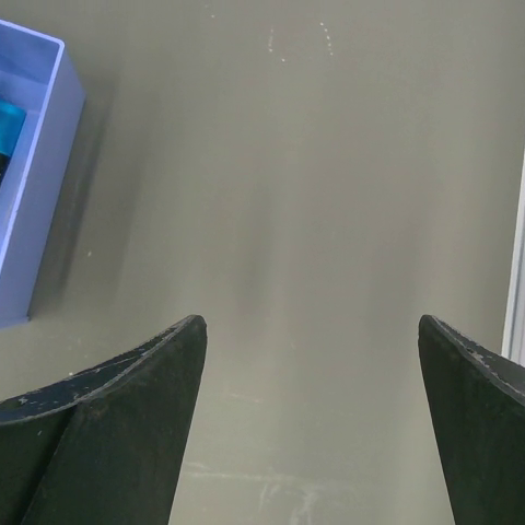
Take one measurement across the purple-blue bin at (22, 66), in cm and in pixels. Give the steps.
Real size ~ 16.7 cm
Edge pixels: (28, 30), (28, 305)
Apparent size = 305 - 30 = 275 px
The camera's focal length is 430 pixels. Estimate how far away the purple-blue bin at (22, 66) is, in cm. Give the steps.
Distance from the camera = focal length * real size / apparent size = 430 * 16.7 / 275 = 26.1 cm
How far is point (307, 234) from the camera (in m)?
0.35
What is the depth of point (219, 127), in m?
0.33
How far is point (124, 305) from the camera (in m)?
0.31
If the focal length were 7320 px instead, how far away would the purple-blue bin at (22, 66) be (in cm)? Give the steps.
Distance from the camera = focal length * real size / apparent size = 7320 * 16.7 / 275 = 444.5 cm
